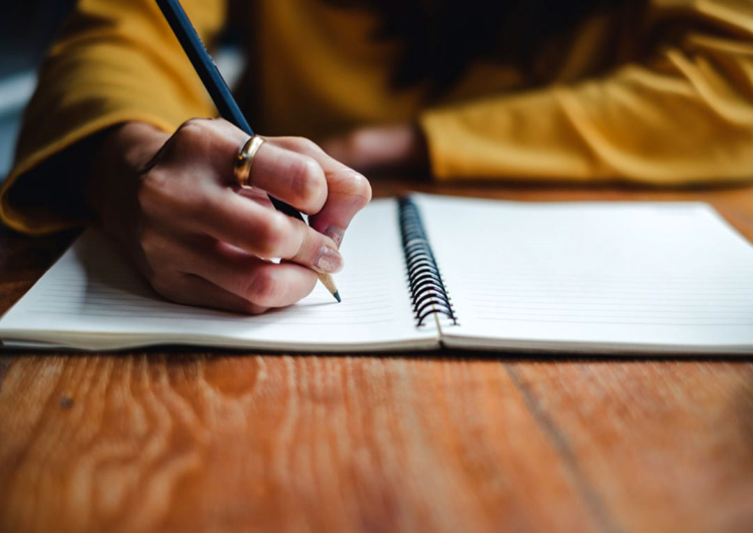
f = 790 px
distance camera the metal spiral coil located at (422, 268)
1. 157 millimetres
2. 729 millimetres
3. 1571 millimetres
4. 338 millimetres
4
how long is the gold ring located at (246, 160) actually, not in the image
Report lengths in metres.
0.019 metres.
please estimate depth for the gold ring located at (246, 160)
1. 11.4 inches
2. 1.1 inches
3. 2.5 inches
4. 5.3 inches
1
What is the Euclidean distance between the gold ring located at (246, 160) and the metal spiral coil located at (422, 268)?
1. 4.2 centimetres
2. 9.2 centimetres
2
